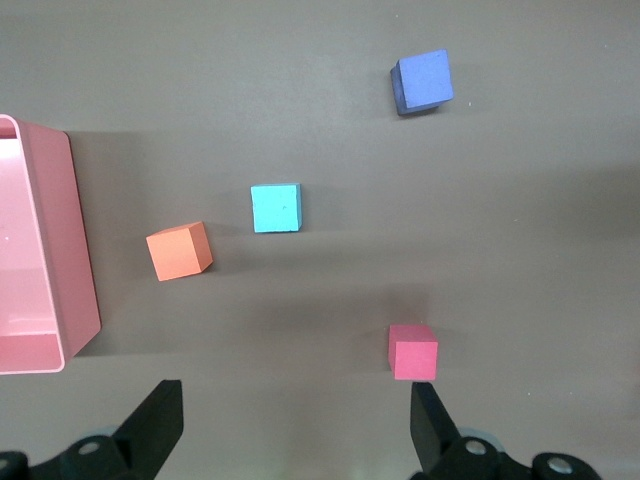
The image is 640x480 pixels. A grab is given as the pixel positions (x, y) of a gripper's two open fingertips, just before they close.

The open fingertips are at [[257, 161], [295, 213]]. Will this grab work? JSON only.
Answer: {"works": false, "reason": "finger_hits_object"}

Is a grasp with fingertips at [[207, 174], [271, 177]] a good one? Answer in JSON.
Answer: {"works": false, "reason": "slips"}

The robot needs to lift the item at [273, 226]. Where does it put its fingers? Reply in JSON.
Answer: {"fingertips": [[249, 207], [306, 205]]}

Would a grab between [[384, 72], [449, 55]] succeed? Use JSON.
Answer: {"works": true}

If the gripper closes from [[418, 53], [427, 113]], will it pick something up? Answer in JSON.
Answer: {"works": true}

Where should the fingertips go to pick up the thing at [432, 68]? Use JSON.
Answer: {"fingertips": [[400, 55], [443, 110]]}

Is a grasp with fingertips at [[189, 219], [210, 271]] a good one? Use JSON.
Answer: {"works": true}

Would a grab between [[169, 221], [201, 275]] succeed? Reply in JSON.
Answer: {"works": true}

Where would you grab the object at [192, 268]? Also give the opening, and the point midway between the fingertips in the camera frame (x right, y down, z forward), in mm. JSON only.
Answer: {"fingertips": [[171, 222], [187, 278]], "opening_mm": 82, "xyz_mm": [-200, 9, 540]}

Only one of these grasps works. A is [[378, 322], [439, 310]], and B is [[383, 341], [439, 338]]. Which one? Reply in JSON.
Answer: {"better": "B", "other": "misses"}

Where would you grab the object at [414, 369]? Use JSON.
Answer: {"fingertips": [[382, 350], [440, 352]]}

